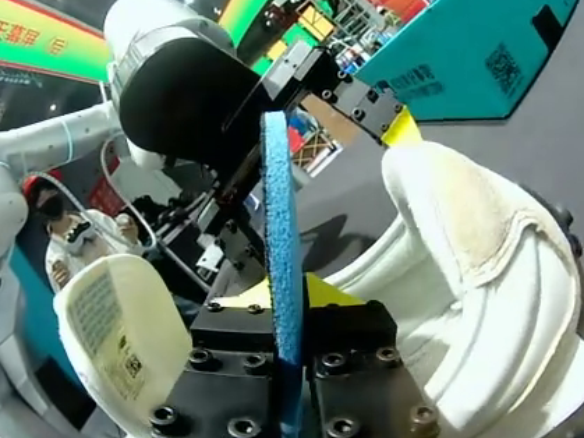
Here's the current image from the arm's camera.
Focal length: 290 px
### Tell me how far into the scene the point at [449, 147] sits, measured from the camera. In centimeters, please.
31.4 centimetres

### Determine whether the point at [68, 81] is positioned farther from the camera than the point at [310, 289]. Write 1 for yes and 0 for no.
1

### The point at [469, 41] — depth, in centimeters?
21.1 centimetres

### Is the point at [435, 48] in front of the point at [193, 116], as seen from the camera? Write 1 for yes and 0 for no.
0

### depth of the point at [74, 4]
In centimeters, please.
330.7 centimetres

